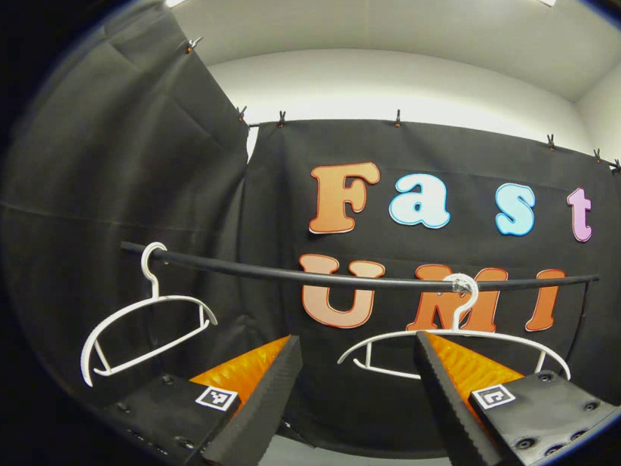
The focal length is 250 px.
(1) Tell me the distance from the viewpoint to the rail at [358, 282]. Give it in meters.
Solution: 0.300
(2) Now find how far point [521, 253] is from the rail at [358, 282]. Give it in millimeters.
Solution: 905
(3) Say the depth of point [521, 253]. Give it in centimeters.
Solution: 71.4
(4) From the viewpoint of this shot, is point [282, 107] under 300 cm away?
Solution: Yes
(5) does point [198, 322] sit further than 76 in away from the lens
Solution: No
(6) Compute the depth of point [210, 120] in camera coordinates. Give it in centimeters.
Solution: 81.9
